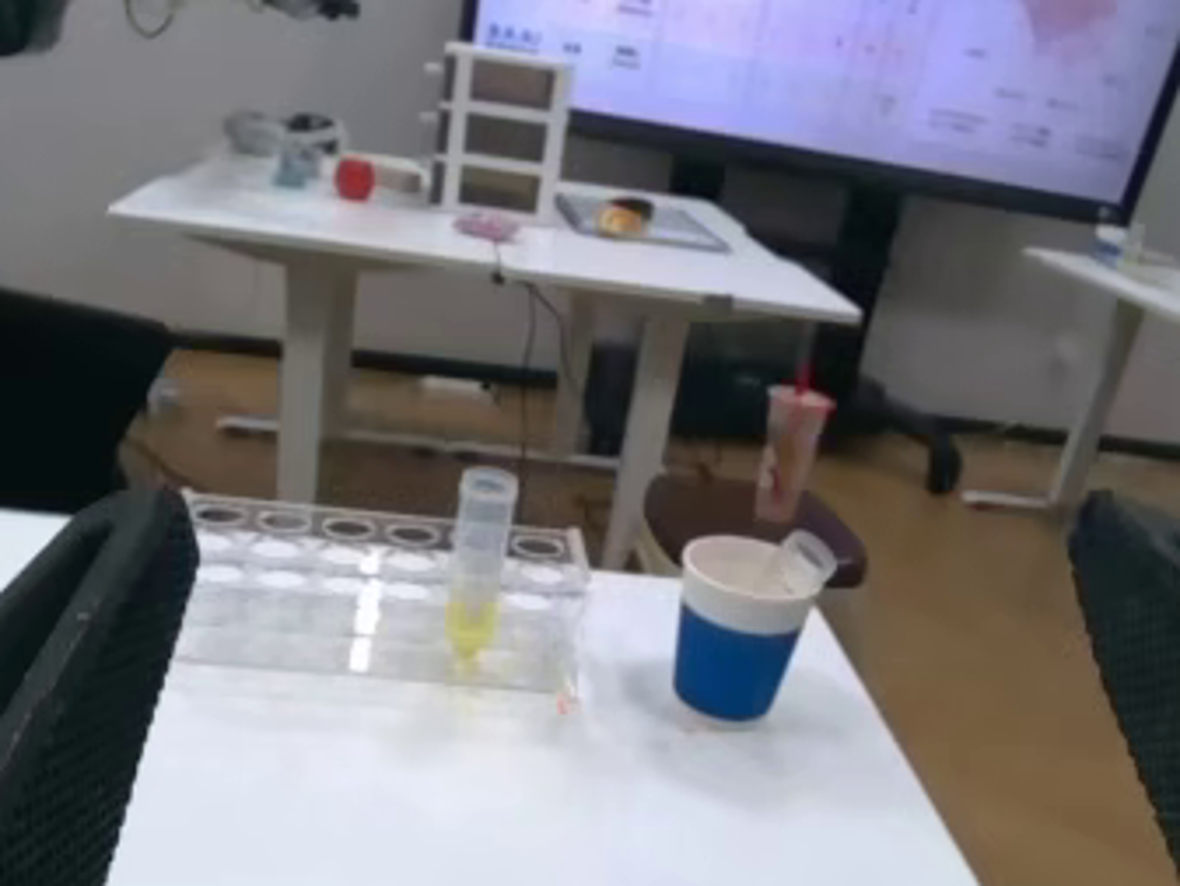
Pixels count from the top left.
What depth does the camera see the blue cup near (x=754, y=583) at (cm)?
66.2 cm.
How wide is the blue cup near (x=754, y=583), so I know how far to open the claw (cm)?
6.8 cm.
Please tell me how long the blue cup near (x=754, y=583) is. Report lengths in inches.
4.1 in.
